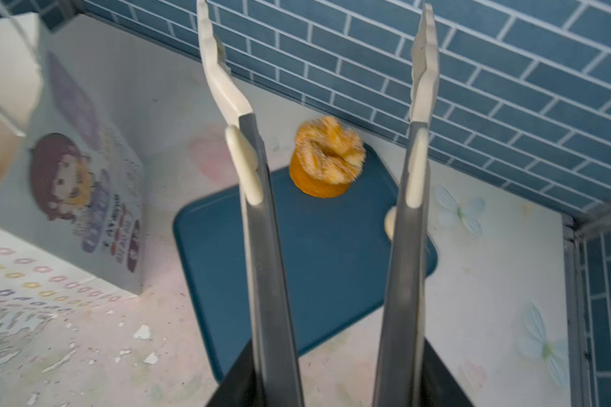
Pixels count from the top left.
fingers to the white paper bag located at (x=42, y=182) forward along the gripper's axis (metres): 0.184
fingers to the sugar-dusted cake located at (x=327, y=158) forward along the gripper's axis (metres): 0.399
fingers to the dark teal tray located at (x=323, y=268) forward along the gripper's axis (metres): 0.323
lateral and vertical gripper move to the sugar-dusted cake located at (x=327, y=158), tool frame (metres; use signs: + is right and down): (-0.002, 0.118)
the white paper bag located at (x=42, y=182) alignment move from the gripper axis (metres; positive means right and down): (-0.255, 0.042)
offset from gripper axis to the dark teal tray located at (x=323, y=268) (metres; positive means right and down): (-0.010, 0.265)
